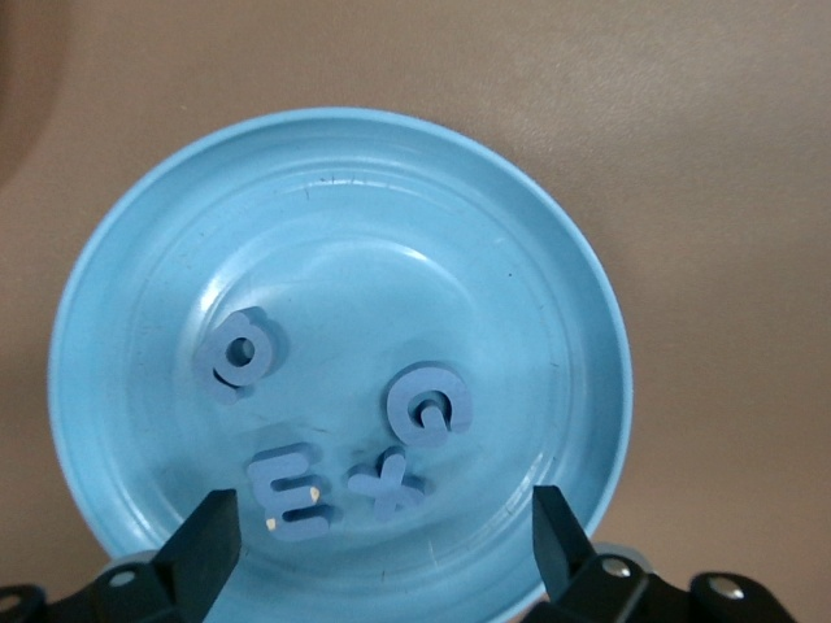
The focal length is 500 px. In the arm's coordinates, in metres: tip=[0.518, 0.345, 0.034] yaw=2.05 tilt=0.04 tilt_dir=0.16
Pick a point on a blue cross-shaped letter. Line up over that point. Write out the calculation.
Blue cross-shaped letter: at (394, 489)
Going straight down, the gripper lands at: (389, 461)
Gap right in the image ≈ 0.001 m
Gap up in the image ≈ -0.014 m
Image right, in the arm's axes = (cos(yaw), sin(yaw)) = (cos(2.05), sin(2.05)) = (-0.461, 0.887)
Image up, in the arm's axes = (-sin(yaw), cos(yaw)) = (-0.887, -0.461)
Move = gap right · image right + gap up · image up = 0.001 · (-0.461, 0.887) + (-0.014) · (-0.887, -0.461) = (0.012, 0.007) m
Target = tip + move = (0.518, 0.345) + (0.012, 0.007) = (0.530, 0.352) m
Length of the move = √(0.012² + 0.007²) = 0.014 m
Lined up before moving (within 0.02 m)? 0.014 < 0.02, so yes
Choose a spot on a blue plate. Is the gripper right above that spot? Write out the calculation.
Blue plate: at (391, 247)
Going straight down, the gripper lands at: (389, 461)
Gap right in the image ≈ 0.002 m
Gap up in the image ≈ 0.080 m
Image right, in the arm's axes = (cos(yaw), sin(yaw)) = (cos(2.05), sin(2.05)) = (-0.461, 0.887)
Image up, in the arm's axes = (-sin(yaw), cos(yaw)) = (-0.887, -0.461)
Move = gap right · image right + gap up · image up = 0.002 · (-0.461, 0.887) + 0.080 · (-0.887, -0.461) = (-0.072, -0.035) m
Target = tip + move = (0.518, 0.345) + (-0.072, -0.035) = (0.446, 0.310) m
Length of the move = √((-0.072)² + (-0.035)²) = 0.080 m
Lined up (within 0.02 m)? 0.080 ≥ 0.02, so no
